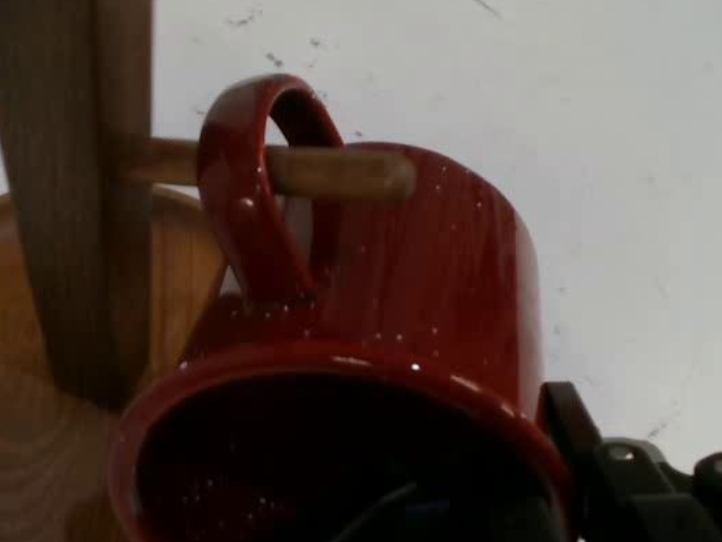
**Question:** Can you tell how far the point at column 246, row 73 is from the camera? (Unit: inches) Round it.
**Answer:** 15 inches

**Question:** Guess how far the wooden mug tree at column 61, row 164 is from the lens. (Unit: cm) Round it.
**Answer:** 16 centimetres

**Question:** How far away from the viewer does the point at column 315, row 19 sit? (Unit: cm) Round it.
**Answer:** 42 centimetres

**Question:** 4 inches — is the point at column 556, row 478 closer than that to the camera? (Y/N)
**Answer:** N

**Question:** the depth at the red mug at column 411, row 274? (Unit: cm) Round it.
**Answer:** 15 centimetres

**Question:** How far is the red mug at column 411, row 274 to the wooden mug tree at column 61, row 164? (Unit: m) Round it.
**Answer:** 0.07 metres

